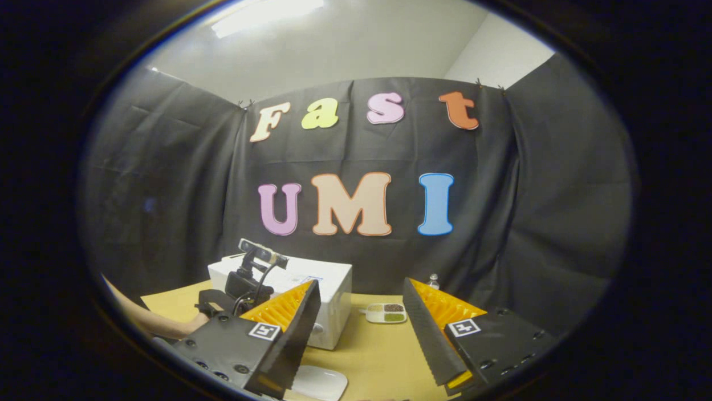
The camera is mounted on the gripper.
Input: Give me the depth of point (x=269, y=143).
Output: Estimated at 0.930 m.
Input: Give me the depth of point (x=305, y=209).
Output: Estimated at 0.856 m.
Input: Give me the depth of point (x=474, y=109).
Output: Estimated at 0.678 m.
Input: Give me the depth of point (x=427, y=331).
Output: Estimated at 0.073 m.
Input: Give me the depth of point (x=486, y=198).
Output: Estimated at 0.648 m.
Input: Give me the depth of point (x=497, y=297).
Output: Estimated at 0.547 m.
